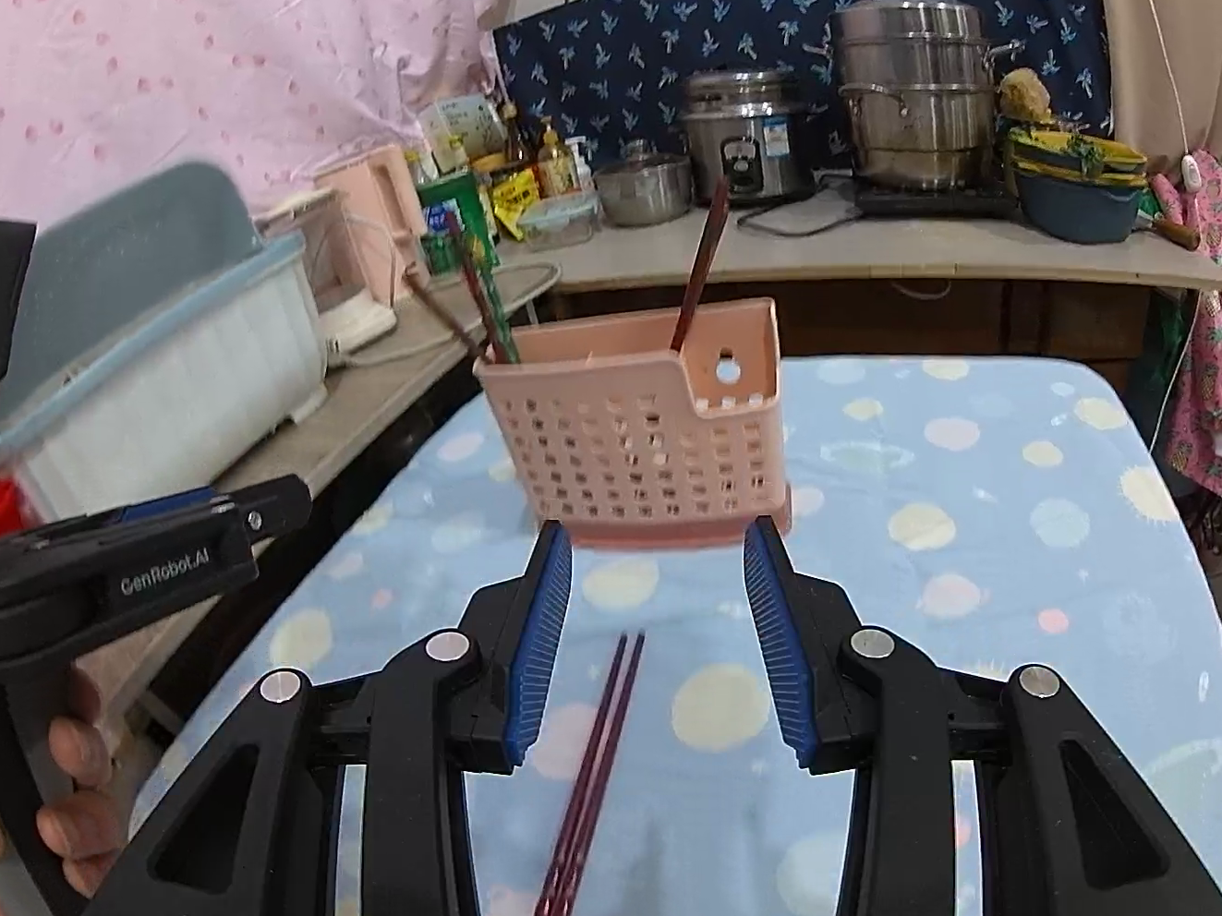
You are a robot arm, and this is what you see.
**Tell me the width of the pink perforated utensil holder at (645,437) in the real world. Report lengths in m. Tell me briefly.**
The width across the pink perforated utensil holder at (645,437) works out to 0.178 meters.

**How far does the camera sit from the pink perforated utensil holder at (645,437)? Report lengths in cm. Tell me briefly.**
The z-distance from the camera to the pink perforated utensil holder at (645,437) is 33.9 centimeters.

